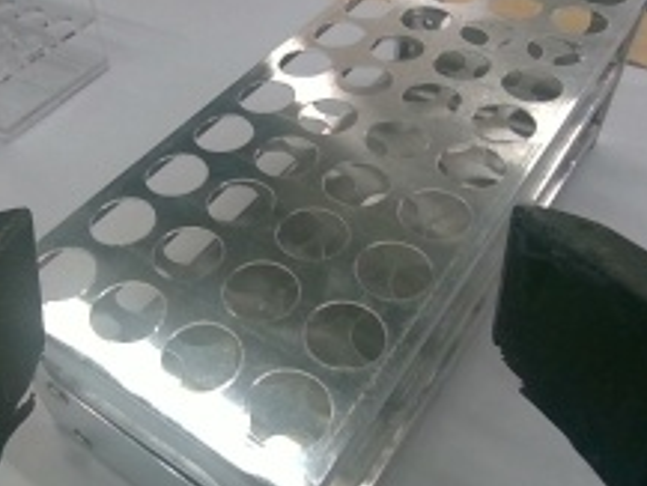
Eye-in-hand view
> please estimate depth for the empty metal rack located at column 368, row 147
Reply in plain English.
The camera's distance to the empty metal rack located at column 368, row 147 comes out to 199 mm.
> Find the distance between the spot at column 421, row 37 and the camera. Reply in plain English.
Relative to the camera, the spot at column 421, row 37 sits at a depth of 243 mm.
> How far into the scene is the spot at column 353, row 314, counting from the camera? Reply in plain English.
The z-distance from the camera to the spot at column 353, row 314 is 157 mm.
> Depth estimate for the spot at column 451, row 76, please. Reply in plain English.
The distance between the lens and the spot at column 451, row 76 is 226 mm.
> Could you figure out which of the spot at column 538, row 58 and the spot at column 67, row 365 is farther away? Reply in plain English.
Of the spot at column 538, row 58 and the spot at column 67, row 365, the more distant from the viewpoint is the spot at column 538, row 58.
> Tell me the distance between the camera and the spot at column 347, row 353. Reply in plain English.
The spot at column 347, row 353 appears at a camera distance of 149 mm.
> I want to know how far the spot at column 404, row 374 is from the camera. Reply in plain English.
The depth at the spot at column 404, row 374 is 153 mm.
